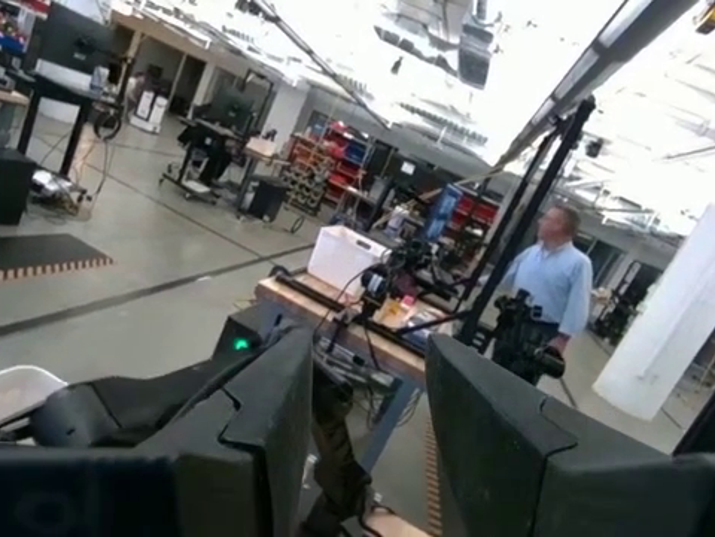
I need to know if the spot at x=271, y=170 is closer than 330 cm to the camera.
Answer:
no
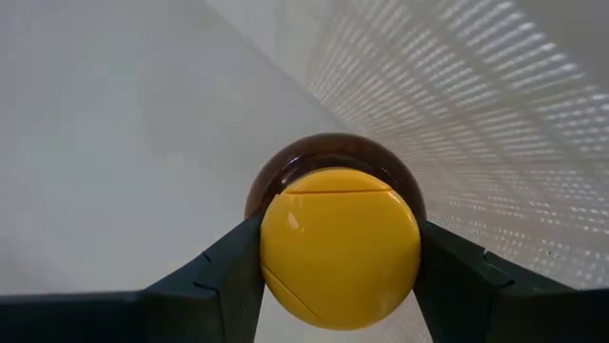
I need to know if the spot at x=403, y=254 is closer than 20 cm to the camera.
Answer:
yes
